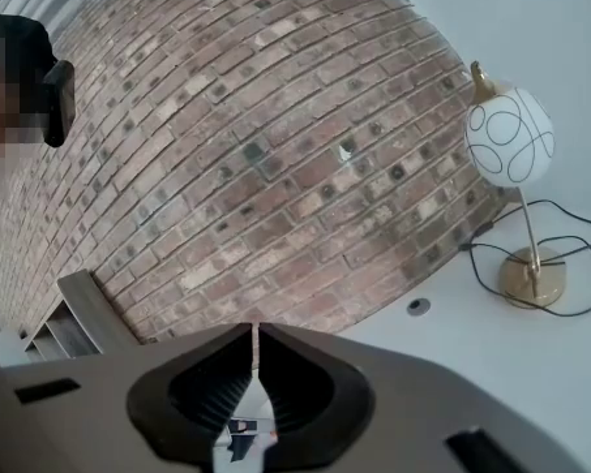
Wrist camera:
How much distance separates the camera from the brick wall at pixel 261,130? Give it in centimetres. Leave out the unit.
41.6
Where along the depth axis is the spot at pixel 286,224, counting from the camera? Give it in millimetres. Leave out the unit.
463
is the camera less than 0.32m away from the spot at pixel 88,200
no
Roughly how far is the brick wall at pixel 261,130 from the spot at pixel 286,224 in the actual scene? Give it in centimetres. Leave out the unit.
22.7
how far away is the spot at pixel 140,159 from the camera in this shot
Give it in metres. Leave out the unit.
0.401
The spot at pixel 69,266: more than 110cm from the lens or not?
no
